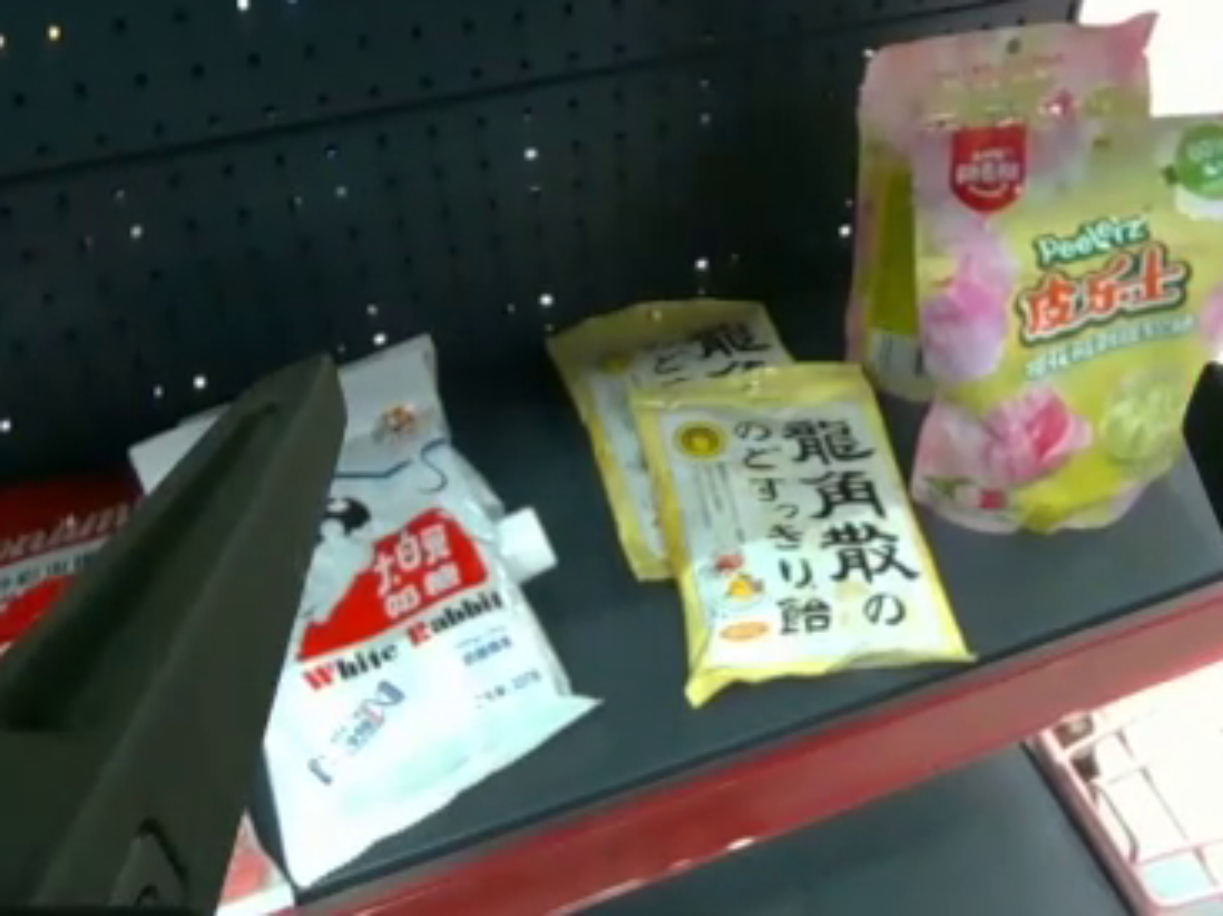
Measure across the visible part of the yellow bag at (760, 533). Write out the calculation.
True size ≈ 12.3 cm
Endpoints: (670, 550), (910, 505)
Size in pixels = √((910 − 670)² + (550 − 505)²) = 244 px
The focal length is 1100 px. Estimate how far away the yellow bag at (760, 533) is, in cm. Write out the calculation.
Distance = focal length × true size / size in pixels = 1100 × 12.3 / 244 = 55.5 cm
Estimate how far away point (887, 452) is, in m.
0.573
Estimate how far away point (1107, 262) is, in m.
0.487
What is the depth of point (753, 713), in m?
0.485
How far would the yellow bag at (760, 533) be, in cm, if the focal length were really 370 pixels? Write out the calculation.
Distance = focal length × true size / size in pixels = 370 × 12.3 / 244 = 18.7 cm
